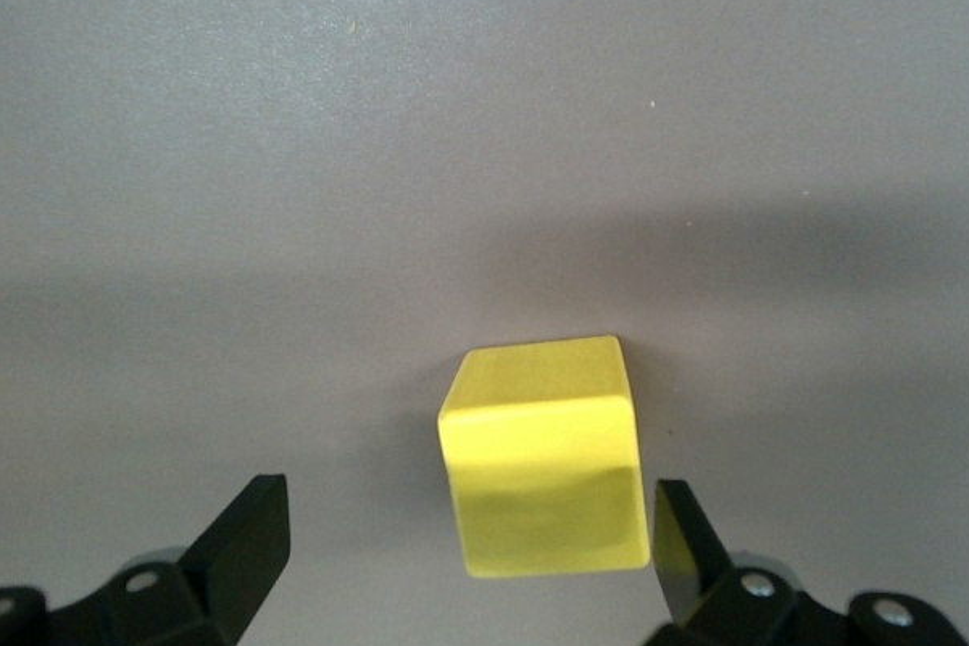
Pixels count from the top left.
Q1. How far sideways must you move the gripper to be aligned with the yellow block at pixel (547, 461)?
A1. Close to 0.7 inches to the right.

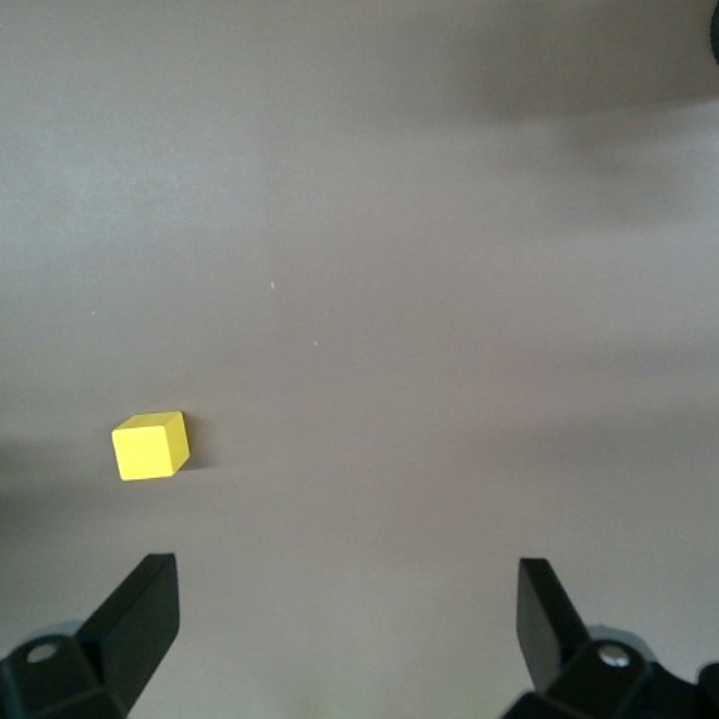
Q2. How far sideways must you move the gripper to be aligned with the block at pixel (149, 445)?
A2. Close to 8.0 inches to the left.

